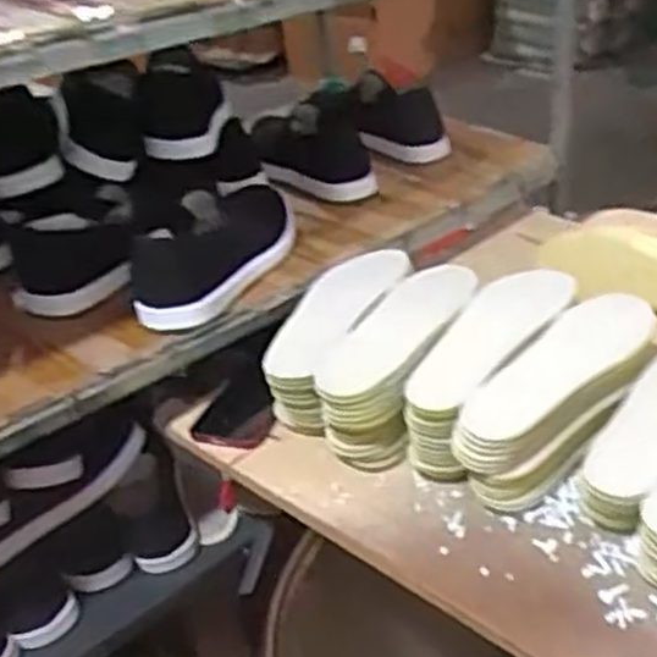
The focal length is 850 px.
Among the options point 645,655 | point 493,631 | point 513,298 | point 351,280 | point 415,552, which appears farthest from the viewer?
point 351,280

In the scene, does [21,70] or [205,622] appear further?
[205,622]

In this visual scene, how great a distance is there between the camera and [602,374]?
0.740 meters

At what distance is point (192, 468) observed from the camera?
116.1cm

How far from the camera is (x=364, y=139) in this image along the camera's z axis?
128.5cm

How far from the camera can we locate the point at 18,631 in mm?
959

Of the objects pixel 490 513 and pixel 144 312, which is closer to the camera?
pixel 490 513

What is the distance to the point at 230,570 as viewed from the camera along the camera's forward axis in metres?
1.059

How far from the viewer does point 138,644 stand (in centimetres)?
103.1

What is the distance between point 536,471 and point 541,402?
0.201 feet

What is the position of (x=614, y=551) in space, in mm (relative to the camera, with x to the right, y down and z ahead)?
(237, 185, 666)

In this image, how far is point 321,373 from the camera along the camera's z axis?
0.851 metres

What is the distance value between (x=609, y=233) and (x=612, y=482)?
0.393 metres

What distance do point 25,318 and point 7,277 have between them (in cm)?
7.5

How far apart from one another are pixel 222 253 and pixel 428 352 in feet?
0.877

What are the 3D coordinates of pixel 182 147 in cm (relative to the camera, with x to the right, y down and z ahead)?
(-15.8, -20.1, 107.4)

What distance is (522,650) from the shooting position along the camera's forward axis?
0.617m

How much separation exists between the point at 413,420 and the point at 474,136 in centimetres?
71.8

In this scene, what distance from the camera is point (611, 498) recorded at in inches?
25.83

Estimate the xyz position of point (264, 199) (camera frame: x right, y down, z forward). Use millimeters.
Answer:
(-69, -149, 1097)

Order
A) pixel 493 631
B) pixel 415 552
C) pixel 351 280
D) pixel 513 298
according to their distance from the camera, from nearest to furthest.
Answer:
pixel 493 631 → pixel 415 552 → pixel 513 298 → pixel 351 280

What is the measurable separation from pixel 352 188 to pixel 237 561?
1.615ft
